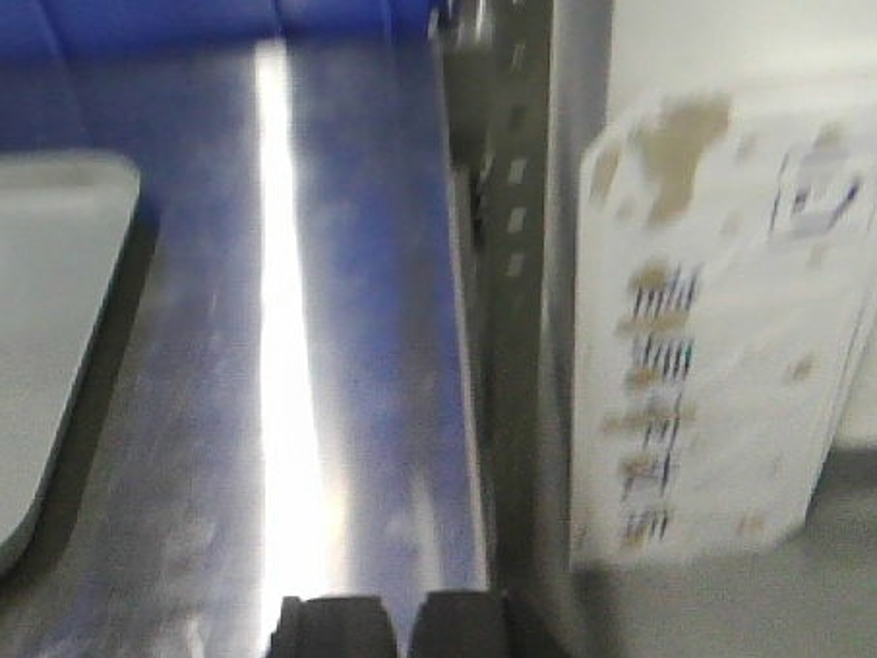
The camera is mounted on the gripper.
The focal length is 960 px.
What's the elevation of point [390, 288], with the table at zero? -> roughly 0.0 centimetres
